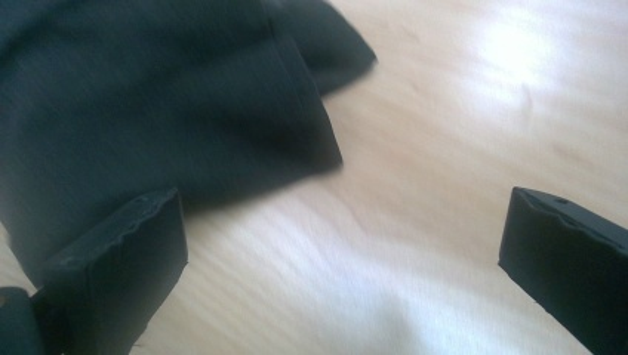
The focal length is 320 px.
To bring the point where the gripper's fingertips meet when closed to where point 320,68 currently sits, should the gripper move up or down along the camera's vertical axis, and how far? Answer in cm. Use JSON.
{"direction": "up", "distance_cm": 8.0}

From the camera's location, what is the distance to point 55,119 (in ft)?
0.50

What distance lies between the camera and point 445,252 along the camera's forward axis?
0.507ft

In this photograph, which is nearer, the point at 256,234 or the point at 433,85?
the point at 256,234

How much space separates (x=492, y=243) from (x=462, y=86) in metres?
0.11

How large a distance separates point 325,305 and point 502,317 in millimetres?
78

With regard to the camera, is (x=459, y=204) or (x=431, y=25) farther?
(x=431, y=25)

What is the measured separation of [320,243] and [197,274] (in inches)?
2.32

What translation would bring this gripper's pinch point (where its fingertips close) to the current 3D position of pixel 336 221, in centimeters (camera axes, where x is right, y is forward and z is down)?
(0.3, 5.0, 1.3)

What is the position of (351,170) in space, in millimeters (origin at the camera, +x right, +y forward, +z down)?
(22, 178, -4)

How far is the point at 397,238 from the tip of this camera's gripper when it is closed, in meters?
0.06

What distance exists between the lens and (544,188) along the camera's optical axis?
173 mm

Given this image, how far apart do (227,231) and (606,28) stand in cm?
31.8

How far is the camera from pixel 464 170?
0.18 metres

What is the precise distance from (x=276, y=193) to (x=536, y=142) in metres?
0.16

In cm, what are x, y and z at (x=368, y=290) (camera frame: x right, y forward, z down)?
(2.5, 14.5, 5.1)

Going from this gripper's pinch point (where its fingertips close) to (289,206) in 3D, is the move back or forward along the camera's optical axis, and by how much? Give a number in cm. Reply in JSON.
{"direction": "forward", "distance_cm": 5.4}

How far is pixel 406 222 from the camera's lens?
0.532 feet

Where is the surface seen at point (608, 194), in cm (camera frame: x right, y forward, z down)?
(15.9, 17.2, 0.9)

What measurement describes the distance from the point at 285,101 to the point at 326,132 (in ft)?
0.09

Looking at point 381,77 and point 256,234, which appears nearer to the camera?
point 256,234

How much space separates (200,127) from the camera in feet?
0.55

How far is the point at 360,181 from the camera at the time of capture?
0.573 feet

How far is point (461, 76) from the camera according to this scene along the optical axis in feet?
0.72

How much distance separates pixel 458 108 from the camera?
8.01 inches
